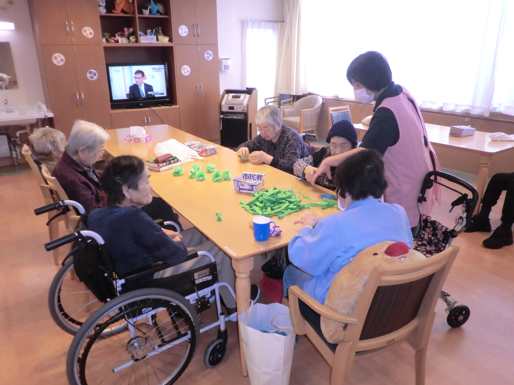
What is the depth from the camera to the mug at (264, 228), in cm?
165.9
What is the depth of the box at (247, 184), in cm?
231.4
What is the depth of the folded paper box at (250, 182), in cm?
231.4
